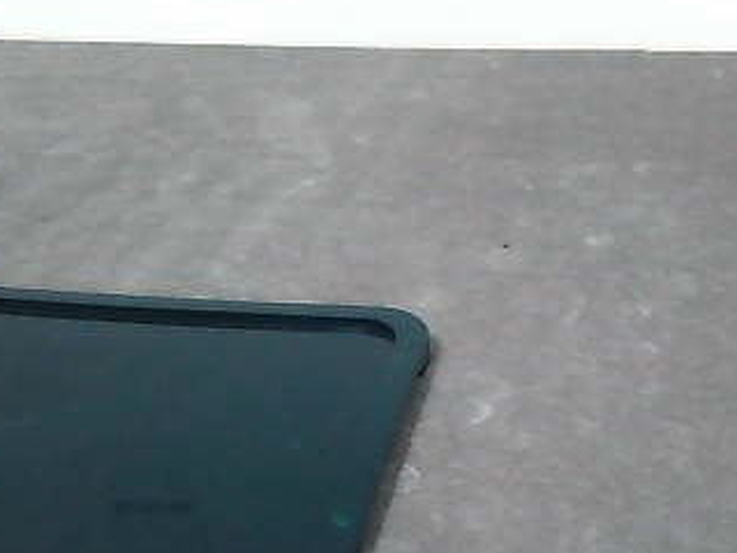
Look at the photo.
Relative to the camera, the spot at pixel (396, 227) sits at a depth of 48.8 cm.
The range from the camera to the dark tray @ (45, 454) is 34.6 cm.
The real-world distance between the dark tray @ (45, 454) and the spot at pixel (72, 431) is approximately 1.3 cm.
